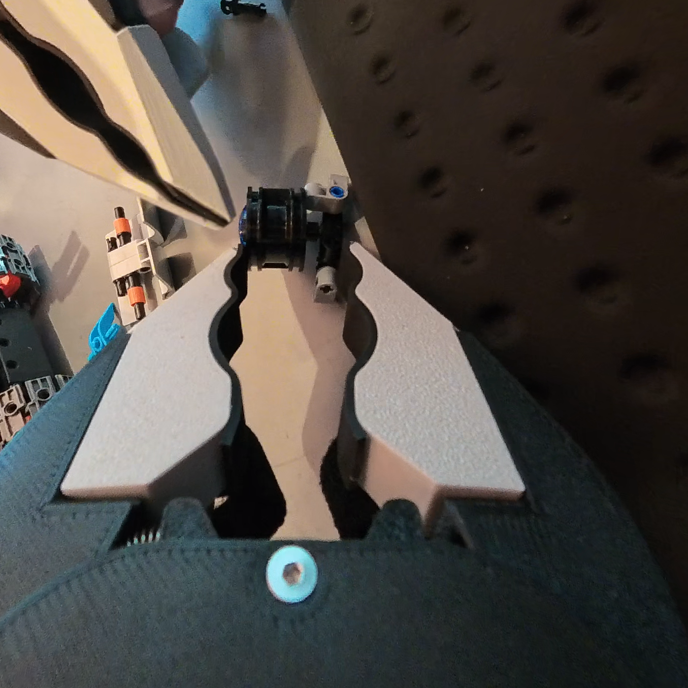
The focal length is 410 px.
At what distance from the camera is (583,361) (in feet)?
0.352

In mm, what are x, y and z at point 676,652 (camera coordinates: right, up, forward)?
(37, -34, 57)

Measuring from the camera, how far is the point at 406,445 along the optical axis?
0.239 feet

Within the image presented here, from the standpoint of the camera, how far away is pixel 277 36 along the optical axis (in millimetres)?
164

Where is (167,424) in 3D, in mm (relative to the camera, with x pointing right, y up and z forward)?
(-32, -14, 71)

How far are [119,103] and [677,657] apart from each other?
160mm

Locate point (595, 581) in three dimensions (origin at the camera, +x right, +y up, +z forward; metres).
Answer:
(0.031, -0.029, 0.061)

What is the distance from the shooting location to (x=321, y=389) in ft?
0.531

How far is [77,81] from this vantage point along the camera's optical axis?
0.123m

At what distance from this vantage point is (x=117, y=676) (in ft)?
0.144

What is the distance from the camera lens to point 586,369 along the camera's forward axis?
0.352ft

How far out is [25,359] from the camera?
0.705ft

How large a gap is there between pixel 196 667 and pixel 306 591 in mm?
14

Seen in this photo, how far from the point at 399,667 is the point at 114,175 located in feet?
0.488

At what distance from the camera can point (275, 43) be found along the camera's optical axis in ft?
0.539

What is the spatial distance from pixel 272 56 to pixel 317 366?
0.454ft

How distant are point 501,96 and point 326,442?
127mm
